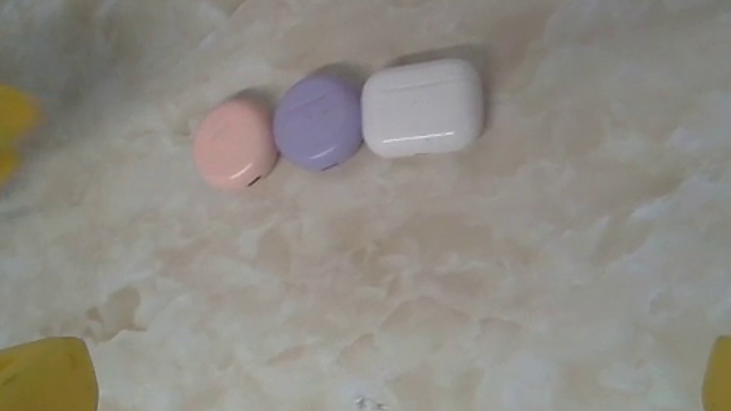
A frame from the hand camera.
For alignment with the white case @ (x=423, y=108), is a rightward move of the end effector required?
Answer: yes
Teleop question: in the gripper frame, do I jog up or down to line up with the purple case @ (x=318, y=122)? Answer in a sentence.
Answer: In the end effector's frame, pointing straight at the purple case @ (x=318, y=122) requires the gripper to move down.
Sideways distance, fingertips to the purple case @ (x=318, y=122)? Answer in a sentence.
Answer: Centering the tool tip on the purple case @ (x=318, y=122) calls for a sideways translation of 3.9 cm to the left.
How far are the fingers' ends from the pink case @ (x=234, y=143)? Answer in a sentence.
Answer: The distance separating the pink case @ (x=234, y=143) from the fingertips is 24.6 cm.
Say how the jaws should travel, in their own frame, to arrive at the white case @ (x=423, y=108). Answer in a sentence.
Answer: The hand-frame displacement from the fingertips to the white case @ (x=423, y=108) is 1.3 cm to the right, 4.3 cm down and 19.7 cm forward.
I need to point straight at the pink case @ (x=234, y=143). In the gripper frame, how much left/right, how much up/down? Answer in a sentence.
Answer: Aligning the claw with the pink case @ (x=234, y=143) in the end effector's frame takes 8.4 cm to the left and 7.3 cm down.
